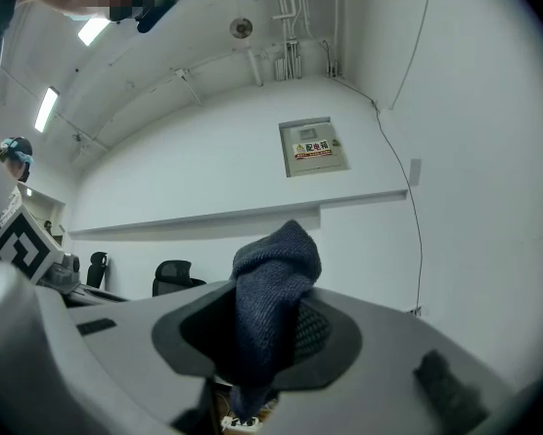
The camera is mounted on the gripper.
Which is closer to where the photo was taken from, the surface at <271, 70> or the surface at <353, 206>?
surface at <353, 206>
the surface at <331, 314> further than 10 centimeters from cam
no
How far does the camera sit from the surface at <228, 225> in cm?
113.6
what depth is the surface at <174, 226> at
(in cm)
121.1
